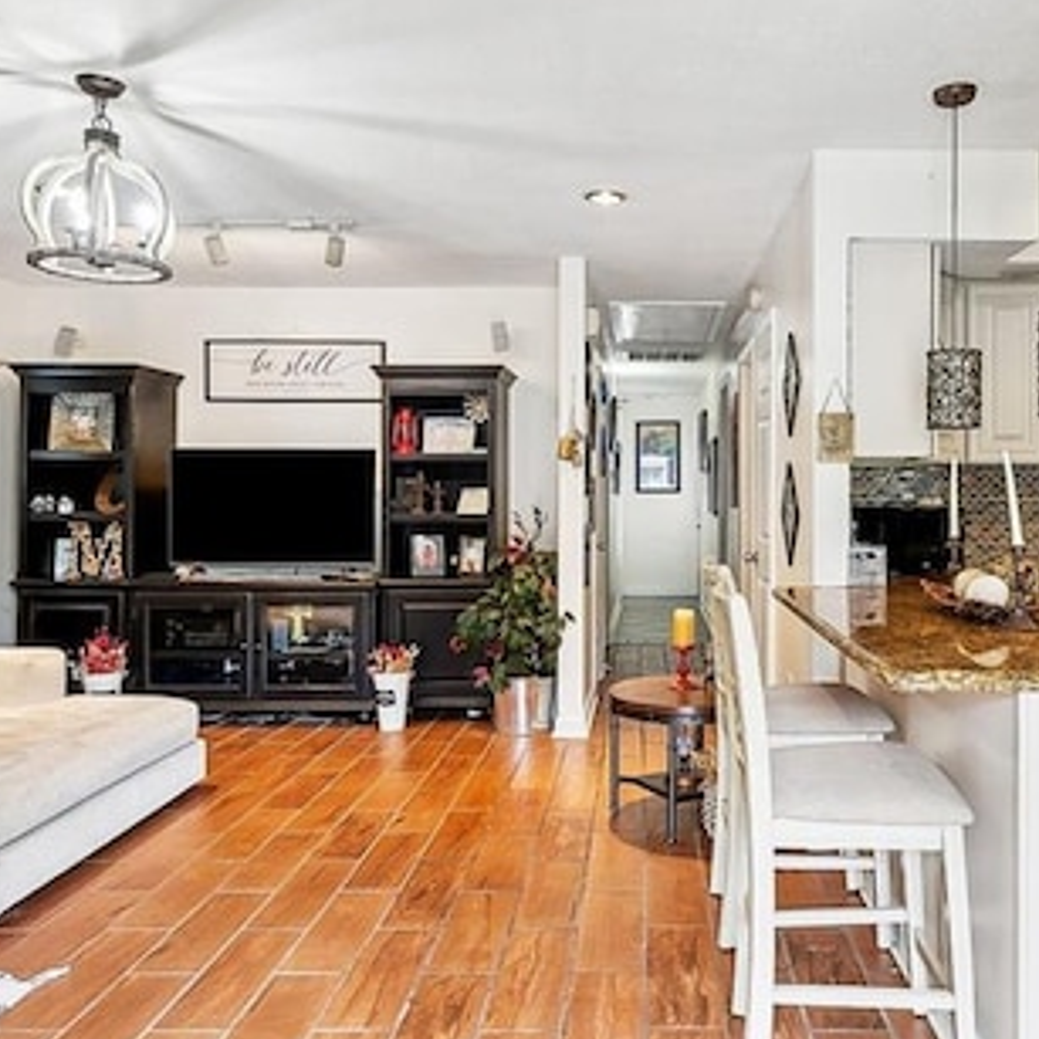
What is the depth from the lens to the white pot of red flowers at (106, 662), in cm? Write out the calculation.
Edge pixels: (103, 629), (103, 694)
Actual span across the view ≈ 32.1 cm
Apparent span = 694 − 629 = 65 px
Focal length ≈ 1080 px
Depth = focal length × actual span ÷ apparent span = 1080 × 32.1 ÷ 65 = 533.4 cm
